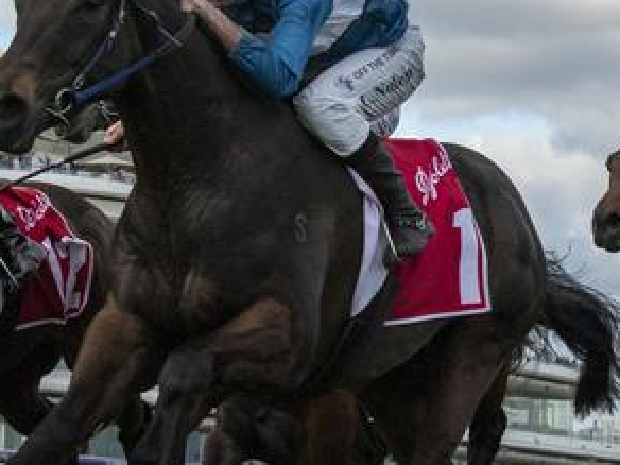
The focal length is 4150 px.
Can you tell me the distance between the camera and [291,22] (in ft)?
39.4

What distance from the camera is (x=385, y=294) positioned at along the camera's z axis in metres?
12.9

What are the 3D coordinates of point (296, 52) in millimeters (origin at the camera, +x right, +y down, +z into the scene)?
(-39, -516, 11862)

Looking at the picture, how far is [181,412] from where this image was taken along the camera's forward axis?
1067 cm

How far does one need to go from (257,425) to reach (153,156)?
584 cm

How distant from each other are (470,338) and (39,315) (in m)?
2.44

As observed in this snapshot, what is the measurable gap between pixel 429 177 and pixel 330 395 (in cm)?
197

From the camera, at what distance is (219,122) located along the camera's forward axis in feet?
37.8

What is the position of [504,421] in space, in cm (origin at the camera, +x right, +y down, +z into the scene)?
(99, 97, 2132)

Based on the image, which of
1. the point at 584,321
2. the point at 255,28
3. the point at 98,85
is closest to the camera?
the point at 98,85

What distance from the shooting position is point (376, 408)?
48.0ft

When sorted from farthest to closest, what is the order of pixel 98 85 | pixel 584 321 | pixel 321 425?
pixel 584 321 > pixel 321 425 > pixel 98 85

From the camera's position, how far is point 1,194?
16373 mm

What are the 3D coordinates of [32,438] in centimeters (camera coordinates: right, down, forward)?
(-71, 53, 1068)

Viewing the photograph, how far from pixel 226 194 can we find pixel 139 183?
1.14 feet

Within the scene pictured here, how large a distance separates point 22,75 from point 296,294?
1.27m

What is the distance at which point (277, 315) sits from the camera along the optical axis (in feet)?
36.4

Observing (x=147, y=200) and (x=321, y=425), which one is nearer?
(x=147, y=200)

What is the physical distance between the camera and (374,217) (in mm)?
12593

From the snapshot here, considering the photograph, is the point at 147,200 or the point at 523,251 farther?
the point at 523,251

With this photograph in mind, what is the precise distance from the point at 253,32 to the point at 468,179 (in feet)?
7.25

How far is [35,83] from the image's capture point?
10402mm
